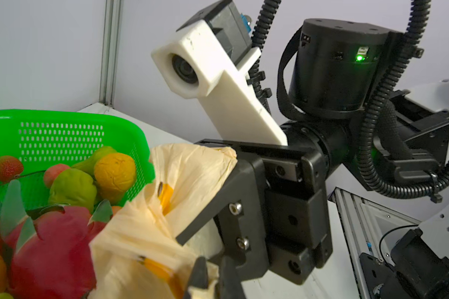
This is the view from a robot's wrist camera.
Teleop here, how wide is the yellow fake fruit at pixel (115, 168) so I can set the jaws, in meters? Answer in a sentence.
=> Measured across, the yellow fake fruit at pixel (115, 168) comes to 0.064 m.
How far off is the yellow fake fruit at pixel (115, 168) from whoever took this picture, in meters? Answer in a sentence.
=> The camera is separated from the yellow fake fruit at pixel (115, 168) by 0.400 m.
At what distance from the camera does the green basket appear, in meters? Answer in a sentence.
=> In camera coordinates, the green basket has a depth of 0.452 m.
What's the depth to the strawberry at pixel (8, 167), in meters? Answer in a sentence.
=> The distance from the camera to the strawberry at pixel (8, 167) is 0.408 m.
